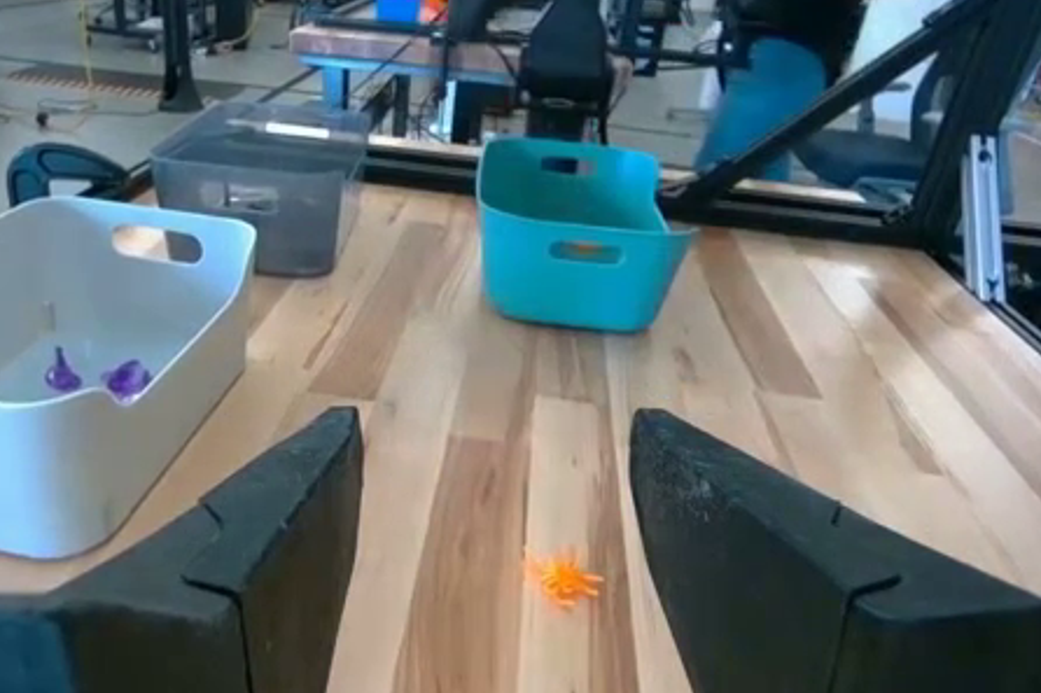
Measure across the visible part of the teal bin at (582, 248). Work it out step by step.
True span ≈ 13.2 cm
Edges: (481, 223), (687, 249)
Span in pixels = √((687 − 481)² + (249 − 223)²) = 208 px
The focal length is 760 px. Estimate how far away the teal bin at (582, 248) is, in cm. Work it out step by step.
Depth = focal length × true span ÷ span in pixels = 760 × 13.2 ÷ 208 = 48.2 cm
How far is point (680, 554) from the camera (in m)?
0.089
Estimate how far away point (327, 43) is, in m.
1.773
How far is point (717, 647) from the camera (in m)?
0.080
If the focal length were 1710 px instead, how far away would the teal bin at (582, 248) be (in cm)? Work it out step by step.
Depth = focal length × true span ÷ span in pixels = 1710 × 13.2 ÷ 208 = 108.5 cm
